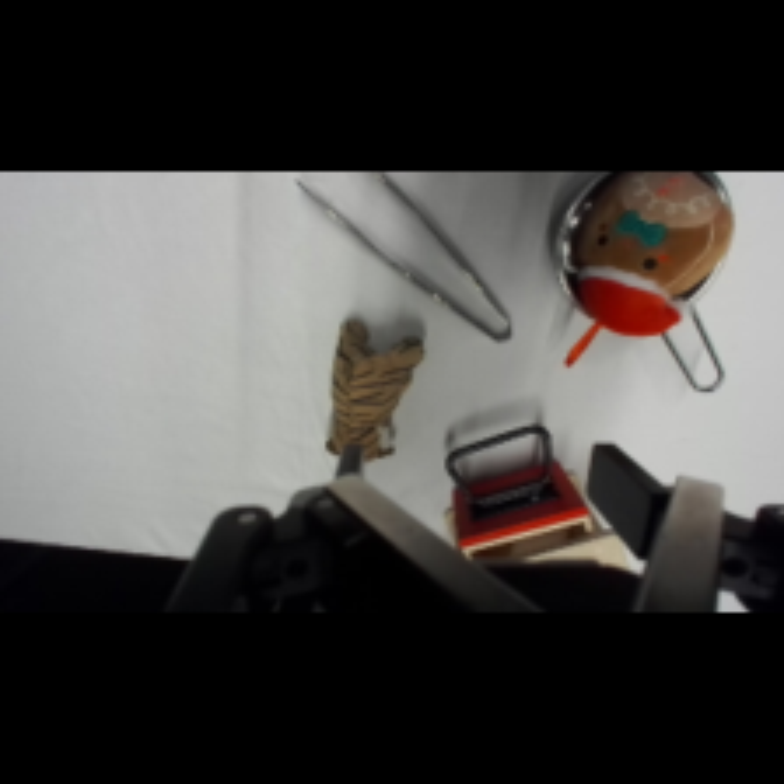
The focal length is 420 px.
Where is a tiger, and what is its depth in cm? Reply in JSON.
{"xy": [372, 393], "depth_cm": 37.7}
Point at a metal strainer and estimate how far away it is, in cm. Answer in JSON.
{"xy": [701, 358], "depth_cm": 42.3}
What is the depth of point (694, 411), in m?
0.443
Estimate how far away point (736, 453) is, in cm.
45.8
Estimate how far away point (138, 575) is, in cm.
56.7
